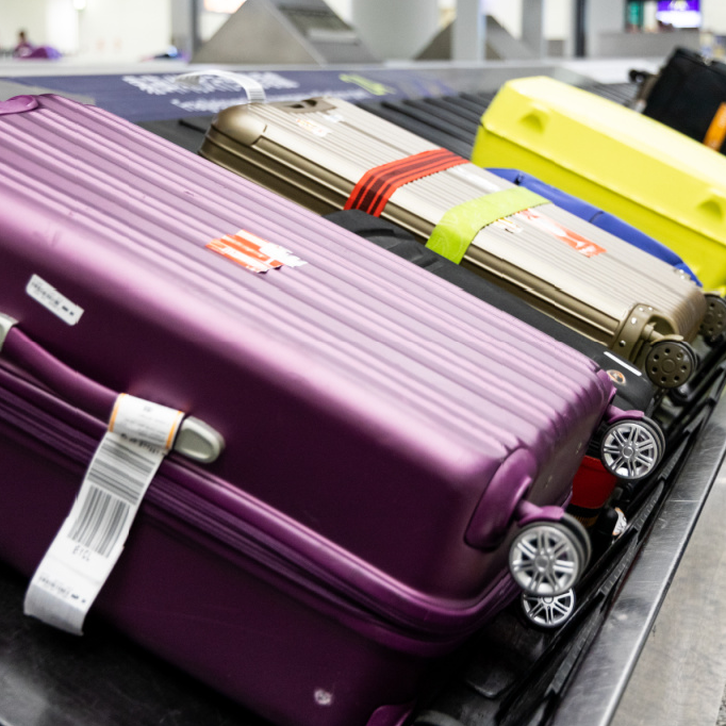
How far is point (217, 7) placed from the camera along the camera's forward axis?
682cm

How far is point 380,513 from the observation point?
82 centimetres

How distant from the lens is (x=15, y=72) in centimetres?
333

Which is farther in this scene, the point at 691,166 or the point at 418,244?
the point at 691,166

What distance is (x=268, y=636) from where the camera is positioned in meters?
0.87

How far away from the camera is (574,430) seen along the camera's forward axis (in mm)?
998

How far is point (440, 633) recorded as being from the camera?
2.74ft

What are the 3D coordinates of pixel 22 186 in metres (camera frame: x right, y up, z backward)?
(-0.34, 0.17, -0.96)

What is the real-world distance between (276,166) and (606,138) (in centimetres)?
108

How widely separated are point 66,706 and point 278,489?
293 millimetres

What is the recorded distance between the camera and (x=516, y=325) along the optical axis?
1.17 metres

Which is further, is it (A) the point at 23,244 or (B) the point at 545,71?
(B) the point at 545,71

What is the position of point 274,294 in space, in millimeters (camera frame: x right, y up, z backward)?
(-87, 67, -956)

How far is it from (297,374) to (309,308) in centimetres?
15

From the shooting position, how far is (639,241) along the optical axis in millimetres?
2076

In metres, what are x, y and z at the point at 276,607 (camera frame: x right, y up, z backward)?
(-0.08, -0.21, -0.87)

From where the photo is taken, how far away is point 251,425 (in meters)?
0.84

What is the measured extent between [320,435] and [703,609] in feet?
2.59

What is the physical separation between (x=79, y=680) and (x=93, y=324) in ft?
1.12

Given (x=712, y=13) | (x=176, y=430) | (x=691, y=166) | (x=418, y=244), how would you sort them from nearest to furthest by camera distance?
1. (x=176, y=430)
2. (x=418, y=244)
3. (x=691, y=166)
4. (x=712, y=13)

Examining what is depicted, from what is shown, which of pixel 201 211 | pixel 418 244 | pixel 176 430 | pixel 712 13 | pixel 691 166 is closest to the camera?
pixel 176 430

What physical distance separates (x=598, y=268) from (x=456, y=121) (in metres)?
2.20

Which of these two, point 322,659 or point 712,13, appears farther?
point 712,13
